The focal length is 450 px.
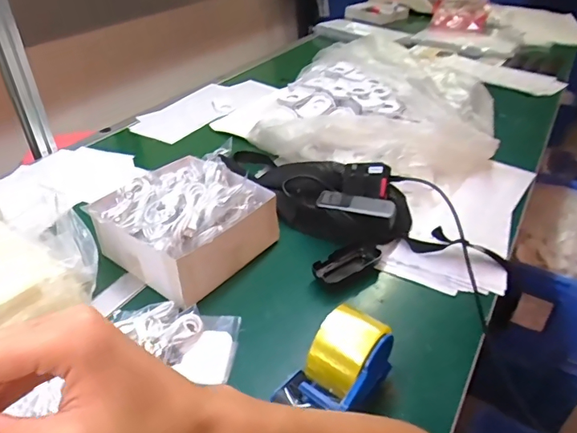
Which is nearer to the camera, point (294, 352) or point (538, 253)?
point (294, 352)

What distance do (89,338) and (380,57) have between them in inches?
47.83

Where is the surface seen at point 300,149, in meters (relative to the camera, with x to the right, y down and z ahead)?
(0.025, -0.138, 0.935)

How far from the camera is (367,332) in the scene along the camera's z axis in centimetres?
48.3

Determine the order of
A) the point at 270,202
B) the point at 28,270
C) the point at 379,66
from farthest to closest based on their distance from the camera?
the point at 379,66
the point at 270,202
the point at 28,270

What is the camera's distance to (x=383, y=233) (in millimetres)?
720

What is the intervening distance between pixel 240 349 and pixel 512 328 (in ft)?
3.12

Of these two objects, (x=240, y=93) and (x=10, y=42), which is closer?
(x=10, y=42)

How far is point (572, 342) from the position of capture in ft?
3.86

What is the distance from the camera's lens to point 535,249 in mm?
1240

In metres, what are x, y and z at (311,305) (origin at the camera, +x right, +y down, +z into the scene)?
(0.032, 0.124, 0.626)

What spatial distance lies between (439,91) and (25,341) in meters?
1.21

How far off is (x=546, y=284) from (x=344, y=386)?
2.882ft

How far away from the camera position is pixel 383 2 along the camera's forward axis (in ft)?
6.59

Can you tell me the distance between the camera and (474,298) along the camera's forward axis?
24.63 inches

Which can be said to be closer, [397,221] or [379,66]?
[397,221]

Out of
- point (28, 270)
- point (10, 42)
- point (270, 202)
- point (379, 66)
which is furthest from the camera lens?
point (379, 66)

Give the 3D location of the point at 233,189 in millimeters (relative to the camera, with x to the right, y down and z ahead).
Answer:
(-80, -40, 668)

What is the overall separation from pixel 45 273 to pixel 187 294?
6.76 inches

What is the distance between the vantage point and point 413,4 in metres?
2.11

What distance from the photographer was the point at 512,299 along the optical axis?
119.6 cm

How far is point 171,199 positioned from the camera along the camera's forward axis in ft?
2.08

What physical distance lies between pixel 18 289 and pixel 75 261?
0.228 feet
